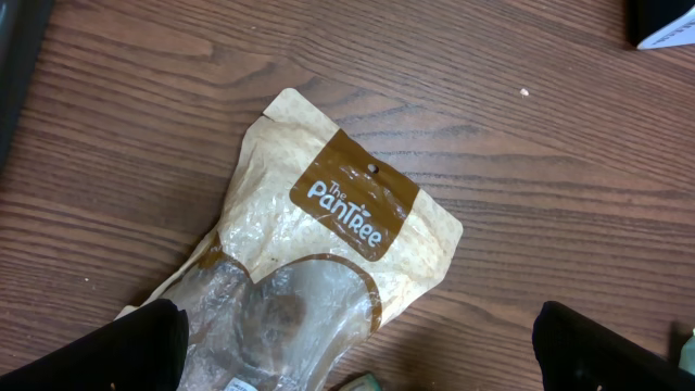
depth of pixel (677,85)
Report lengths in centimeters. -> 27.2 cm or so.
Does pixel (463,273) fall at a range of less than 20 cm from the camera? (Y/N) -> N
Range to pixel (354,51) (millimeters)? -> Approximately 235 mm.
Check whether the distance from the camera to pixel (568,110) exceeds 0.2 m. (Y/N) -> Y
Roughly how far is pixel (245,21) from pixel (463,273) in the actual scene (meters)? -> About 0.226 m, straight-line.
